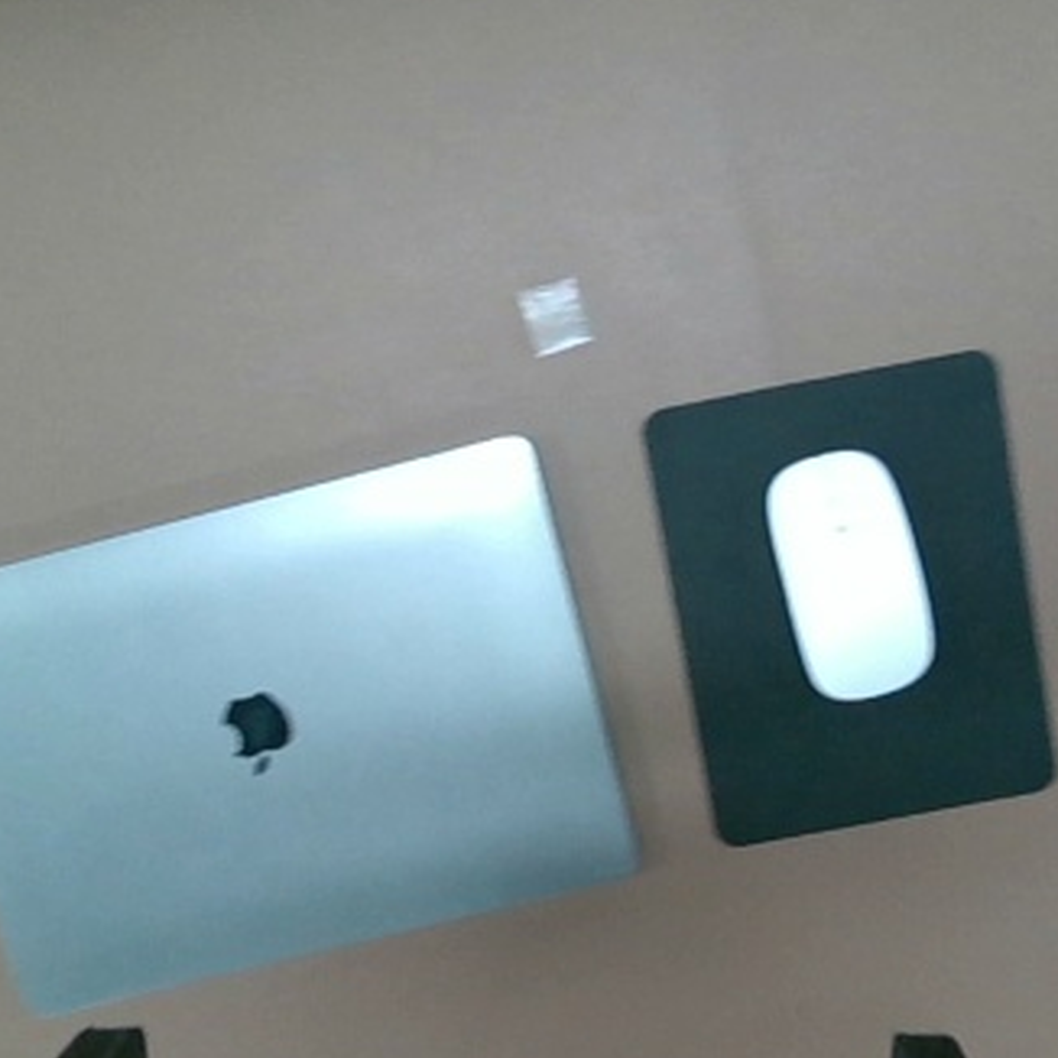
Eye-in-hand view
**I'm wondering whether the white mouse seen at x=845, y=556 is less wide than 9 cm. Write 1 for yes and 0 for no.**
1

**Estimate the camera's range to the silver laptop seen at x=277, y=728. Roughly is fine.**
The silver laptop seen at x=277, y=728 sits about 58 cm away.

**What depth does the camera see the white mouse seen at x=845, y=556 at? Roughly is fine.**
About 57 cm.

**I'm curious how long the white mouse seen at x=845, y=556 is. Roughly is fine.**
12 cm, roughly.

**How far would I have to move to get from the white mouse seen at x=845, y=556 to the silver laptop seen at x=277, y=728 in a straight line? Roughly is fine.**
Roughly 27 cm.

